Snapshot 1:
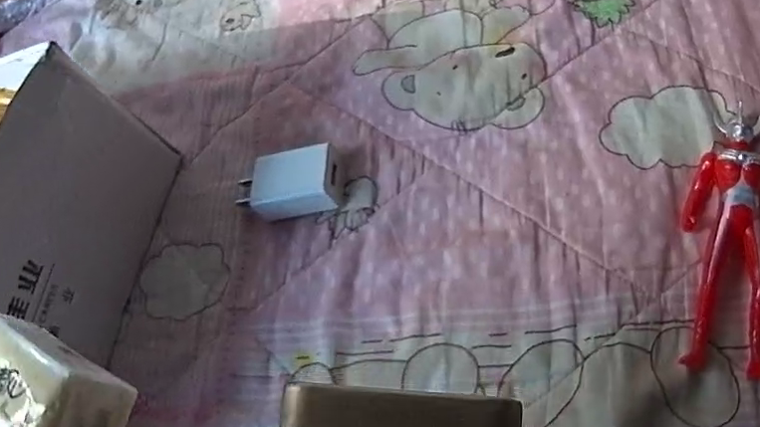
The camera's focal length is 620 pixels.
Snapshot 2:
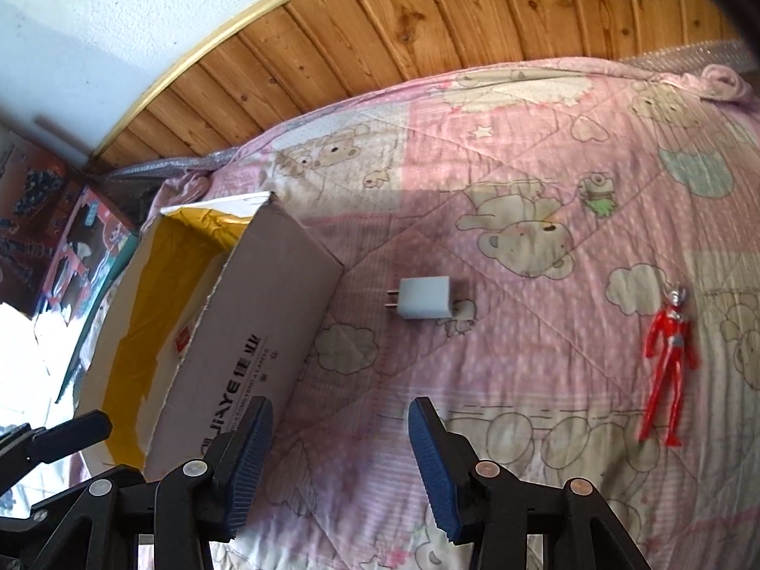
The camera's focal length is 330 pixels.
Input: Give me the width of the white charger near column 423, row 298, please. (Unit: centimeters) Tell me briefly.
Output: Maybe 3.4 centimetres.
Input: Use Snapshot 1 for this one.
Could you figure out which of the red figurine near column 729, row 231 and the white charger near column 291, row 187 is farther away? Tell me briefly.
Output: The white charger is further.
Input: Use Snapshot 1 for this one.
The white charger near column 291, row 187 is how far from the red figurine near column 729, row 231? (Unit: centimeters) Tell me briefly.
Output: Approximately 19.9 centimetres.
